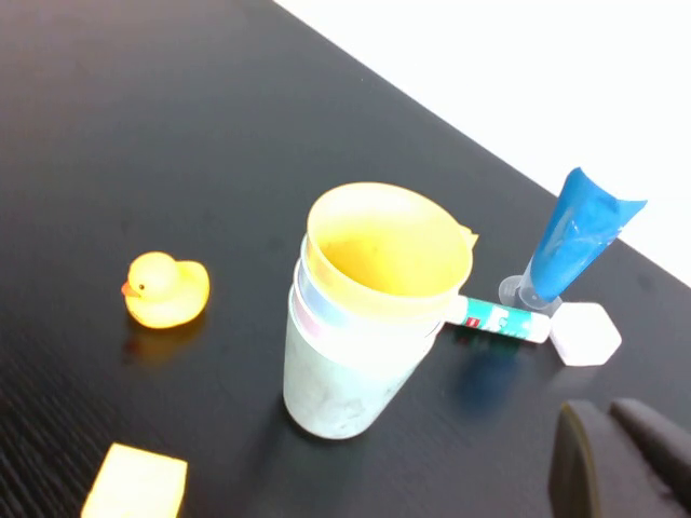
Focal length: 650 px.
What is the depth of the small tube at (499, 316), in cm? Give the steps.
True span ≈ 1.9 cm
Endpoints: (496, 333), (502, 306)
Span in the image = √((502 - 496)² + (333 - 306)²) = 28 px
Depth = focal length · true span / span in the image = 650 · 1.9 / 28 = 44.1 cm
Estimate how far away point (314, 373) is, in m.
0.32
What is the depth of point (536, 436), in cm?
39.1
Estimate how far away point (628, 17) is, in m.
0.51
